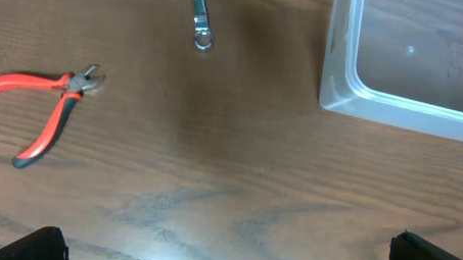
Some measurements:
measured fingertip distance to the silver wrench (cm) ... 25.8
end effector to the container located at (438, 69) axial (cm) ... 25.4
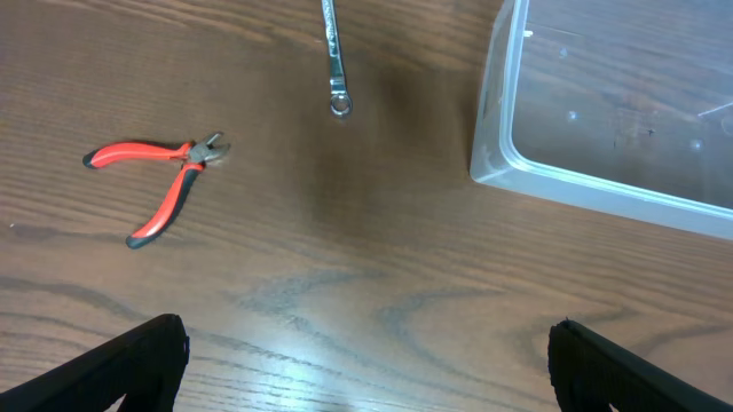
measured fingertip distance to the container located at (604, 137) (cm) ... 33.0
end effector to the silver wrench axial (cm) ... 25.6
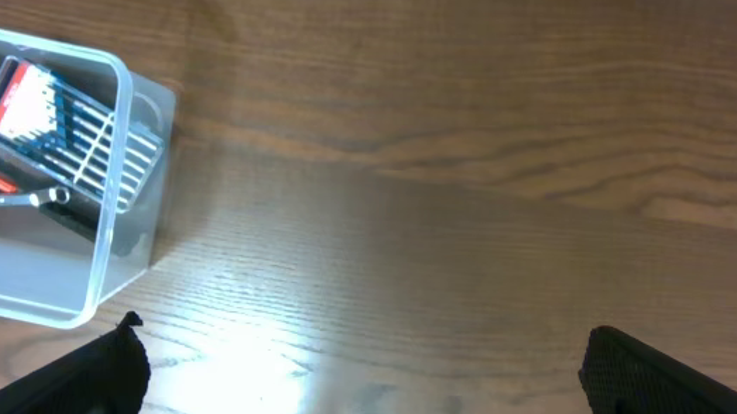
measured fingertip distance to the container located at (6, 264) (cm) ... 44.1
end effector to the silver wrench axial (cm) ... 27.1
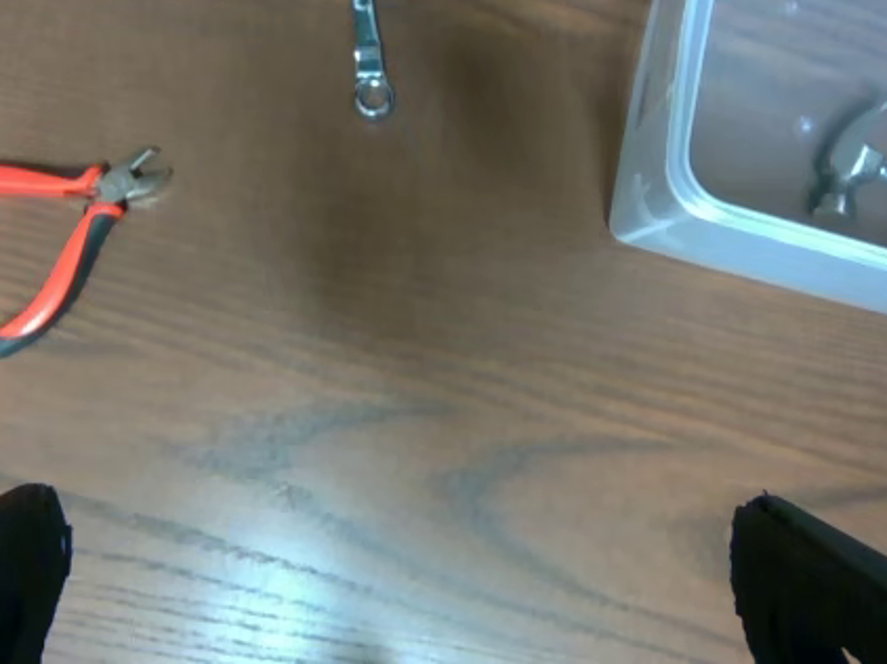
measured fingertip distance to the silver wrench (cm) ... 25.8
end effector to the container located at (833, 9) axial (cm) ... 29.3
